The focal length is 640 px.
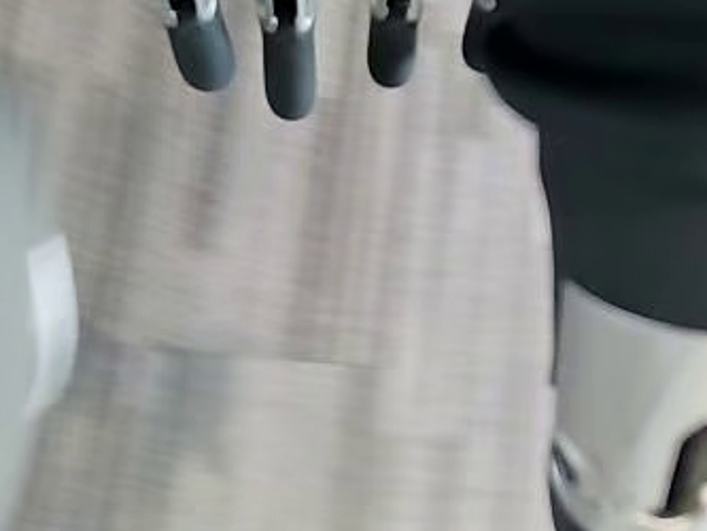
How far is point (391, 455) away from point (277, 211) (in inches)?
10.73

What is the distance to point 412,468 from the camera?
26.41 inches

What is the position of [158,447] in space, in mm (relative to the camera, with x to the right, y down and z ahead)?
(-171, 157, 569)

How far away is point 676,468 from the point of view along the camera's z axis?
8.0 centimetres

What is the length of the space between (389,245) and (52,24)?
381mm

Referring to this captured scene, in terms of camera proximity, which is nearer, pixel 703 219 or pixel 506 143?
pixel 703 219

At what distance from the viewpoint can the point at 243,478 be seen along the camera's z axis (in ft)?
1.965

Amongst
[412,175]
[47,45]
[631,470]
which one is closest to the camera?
[631,470]

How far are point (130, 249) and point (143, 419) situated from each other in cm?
14.9

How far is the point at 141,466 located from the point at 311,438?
156mm

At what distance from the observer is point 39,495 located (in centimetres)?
52.9

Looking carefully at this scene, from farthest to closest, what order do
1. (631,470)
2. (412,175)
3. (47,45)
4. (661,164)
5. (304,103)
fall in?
1. (412,175)
2. (47,45)
3. (304,103)
4. (631,470)
5. (661,164)

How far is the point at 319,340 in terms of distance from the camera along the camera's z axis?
2.081ft

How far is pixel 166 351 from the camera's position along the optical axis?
0.575m

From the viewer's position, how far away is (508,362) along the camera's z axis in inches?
28.63

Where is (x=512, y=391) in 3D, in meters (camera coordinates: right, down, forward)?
(0.178, 0.139, 0.728)

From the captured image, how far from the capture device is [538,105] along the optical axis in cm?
6.9

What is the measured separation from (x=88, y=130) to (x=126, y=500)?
321 millimetres

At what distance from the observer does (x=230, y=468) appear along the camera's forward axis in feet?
1.948

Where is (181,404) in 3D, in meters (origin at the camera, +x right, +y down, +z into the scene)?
(-0.154, 0.122, 0.579)

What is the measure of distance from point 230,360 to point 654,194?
0.561 m

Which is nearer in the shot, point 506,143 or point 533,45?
point 533,45

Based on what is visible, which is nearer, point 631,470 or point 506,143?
point 631,470
